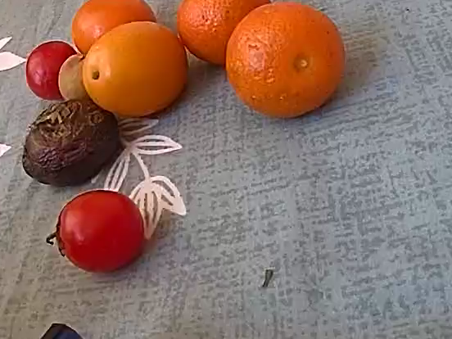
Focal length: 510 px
Operator: Sliding the orange seen at (x=286, y=56) toward the tomato seen at (x=99, y=225)? Push it left or right, as the camera sees it? Answer in JSON.
Robot: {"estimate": "left"}
Operator: Is a leftward move in the image the correct choice for getting from the dark fruit seen at (x=72, y=141) to the orange seen at (x=286, y=56)? Answer in JSON.
Robot: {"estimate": "no"}
Operator: Turn this picture through a half turn: is the tomato seen at (x=99, y=225) then on the right or left of it? Answer in JSON.
Robot: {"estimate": "right"}
